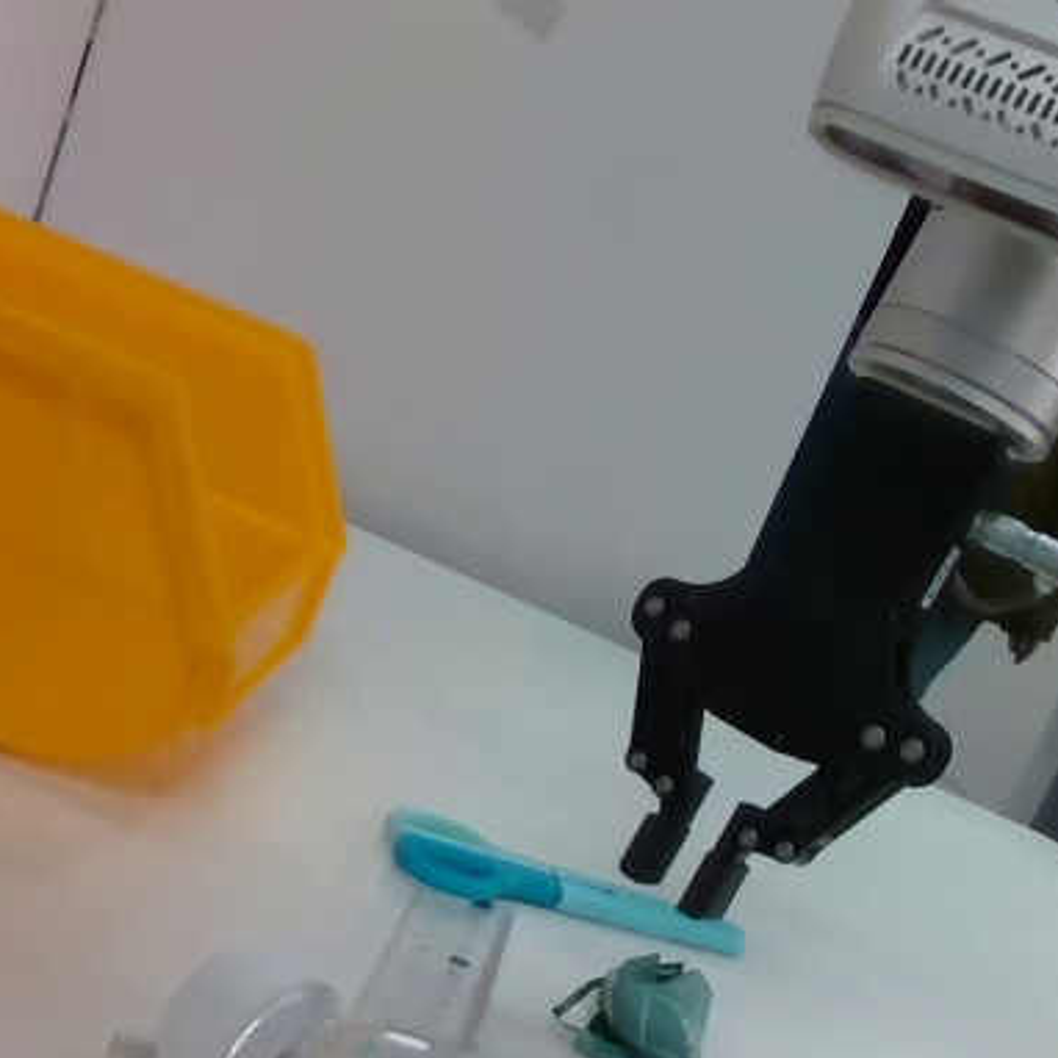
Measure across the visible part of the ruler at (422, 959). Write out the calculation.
Physical size ≈ 3.0 cm
Opposite edges: (385, 948), (491, 980)
Apparent size = √((491 − 385)² + (980 − 948)²) = 111 px
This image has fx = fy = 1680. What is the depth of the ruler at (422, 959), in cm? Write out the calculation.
Depth = focal length × physical size ÷ apparent size = 1680 × 3.0 ÷ 111 = 45.4 cm
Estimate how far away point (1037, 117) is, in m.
0.327
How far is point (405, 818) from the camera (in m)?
0.527
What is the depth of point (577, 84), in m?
0.820
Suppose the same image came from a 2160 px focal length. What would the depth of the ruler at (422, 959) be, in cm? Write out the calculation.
Depth = focal length × physical size ÷ apparent size = 2160 × 3.0 ÷ 111 = 58.4 cm
